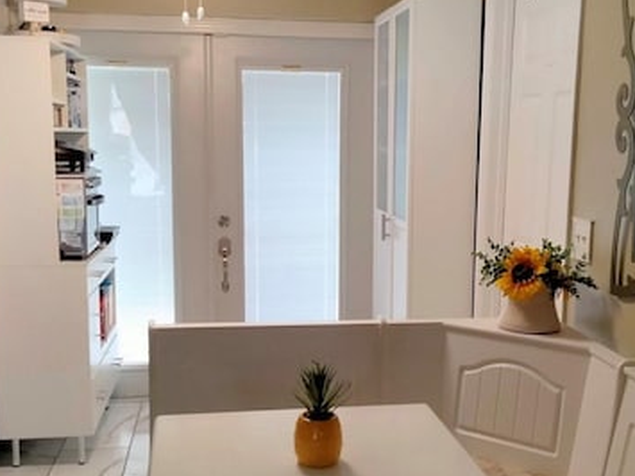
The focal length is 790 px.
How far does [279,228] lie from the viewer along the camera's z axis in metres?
4.50

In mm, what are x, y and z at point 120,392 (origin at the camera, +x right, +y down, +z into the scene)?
(-1107, 874, 4483)

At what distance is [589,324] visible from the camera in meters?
2.64

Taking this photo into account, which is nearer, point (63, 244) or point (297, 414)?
point (297, 414)

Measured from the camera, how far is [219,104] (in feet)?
14.3

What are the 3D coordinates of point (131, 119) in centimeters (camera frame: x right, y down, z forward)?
(-99, -63, 433)

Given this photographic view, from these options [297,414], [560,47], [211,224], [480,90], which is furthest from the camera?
[211,224]

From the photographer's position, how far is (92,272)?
366 cm

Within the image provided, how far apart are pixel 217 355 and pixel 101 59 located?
2.25 meters

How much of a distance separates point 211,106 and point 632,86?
2520 mm

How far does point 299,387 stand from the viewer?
8.68 ft

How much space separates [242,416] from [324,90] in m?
2.60

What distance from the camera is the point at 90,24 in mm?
4149

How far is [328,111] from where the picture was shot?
4478 mm

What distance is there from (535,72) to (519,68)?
0.16m

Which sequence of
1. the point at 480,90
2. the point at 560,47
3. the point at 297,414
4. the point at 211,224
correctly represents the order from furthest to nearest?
1. the point at 211,224
2. the point at 480,90
3. the point at 560,47
4. the point at 297,414

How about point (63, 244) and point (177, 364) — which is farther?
point (63, 244)

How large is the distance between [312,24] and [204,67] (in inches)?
24.3

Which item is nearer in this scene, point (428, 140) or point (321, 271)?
point (428, 140)

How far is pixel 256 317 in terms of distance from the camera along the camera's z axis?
14.9 ft

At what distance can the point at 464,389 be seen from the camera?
2.64 m

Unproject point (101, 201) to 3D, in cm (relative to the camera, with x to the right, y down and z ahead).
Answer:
(-106, -18, 396)

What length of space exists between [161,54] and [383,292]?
1.72 meters
